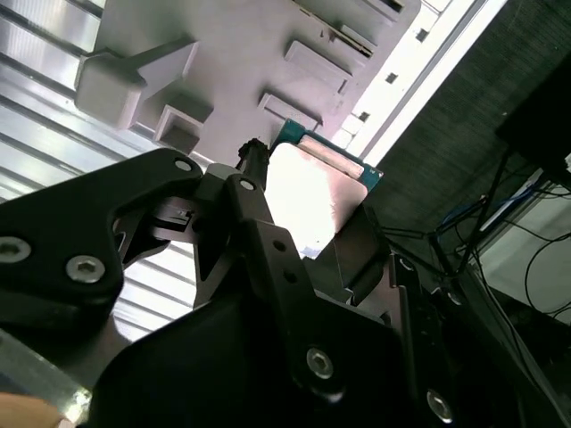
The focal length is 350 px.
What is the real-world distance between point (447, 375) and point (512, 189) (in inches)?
56.54

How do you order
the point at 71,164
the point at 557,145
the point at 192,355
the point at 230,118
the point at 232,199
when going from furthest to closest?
1. the point at 557,145
2. the point at 71,164
3. the point at 230,118
4. the point at 232,199
5. the point at 192,355

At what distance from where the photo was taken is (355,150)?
0.34 m

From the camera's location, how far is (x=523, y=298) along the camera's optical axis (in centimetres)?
140.2

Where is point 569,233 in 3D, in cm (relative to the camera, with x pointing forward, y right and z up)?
(121.8, 99.5, -7.7)

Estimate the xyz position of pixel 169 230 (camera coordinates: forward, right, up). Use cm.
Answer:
(10.7, -3.5, -0.6)

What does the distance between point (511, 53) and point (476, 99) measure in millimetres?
150

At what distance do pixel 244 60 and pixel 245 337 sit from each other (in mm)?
274

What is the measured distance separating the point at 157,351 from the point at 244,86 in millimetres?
282

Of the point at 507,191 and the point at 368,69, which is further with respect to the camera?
the point at 507,191

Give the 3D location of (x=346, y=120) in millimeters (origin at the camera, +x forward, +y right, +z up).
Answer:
(328, 58, 84)

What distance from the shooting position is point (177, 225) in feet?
0.35

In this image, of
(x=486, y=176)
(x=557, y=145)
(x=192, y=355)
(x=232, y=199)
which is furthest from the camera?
(x=486, y=176)

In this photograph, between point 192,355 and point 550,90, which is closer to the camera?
point 192,355

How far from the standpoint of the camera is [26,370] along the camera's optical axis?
0.193ft

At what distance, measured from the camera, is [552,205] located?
1.16m

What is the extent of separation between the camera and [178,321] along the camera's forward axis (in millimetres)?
70

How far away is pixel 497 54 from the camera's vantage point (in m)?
1.05

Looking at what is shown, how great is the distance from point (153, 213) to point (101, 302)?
0.148ft

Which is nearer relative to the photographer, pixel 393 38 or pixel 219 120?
pixel 393 38

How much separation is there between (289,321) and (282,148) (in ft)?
0.27

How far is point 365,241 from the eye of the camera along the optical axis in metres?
0.14

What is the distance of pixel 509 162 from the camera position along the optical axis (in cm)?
121.7
